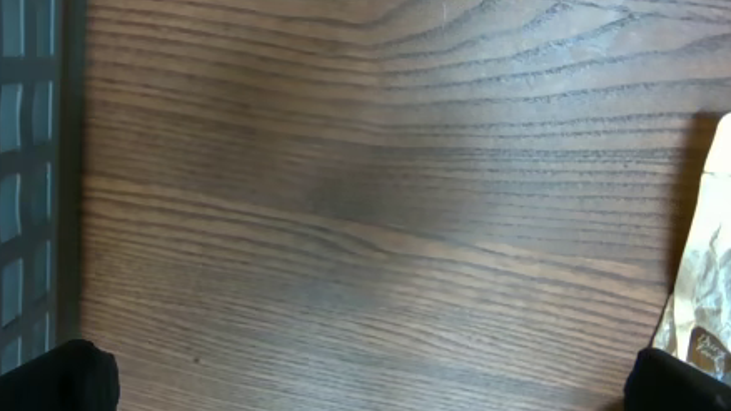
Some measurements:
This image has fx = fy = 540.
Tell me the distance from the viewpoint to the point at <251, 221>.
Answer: 289 millimeters.
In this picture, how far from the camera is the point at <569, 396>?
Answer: 297 millimeters.
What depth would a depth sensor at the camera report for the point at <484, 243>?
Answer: 280 millimeters.
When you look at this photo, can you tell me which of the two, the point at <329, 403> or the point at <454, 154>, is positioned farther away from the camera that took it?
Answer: The point at <329, 403>.
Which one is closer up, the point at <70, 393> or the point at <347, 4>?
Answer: The point at <70, 393>.
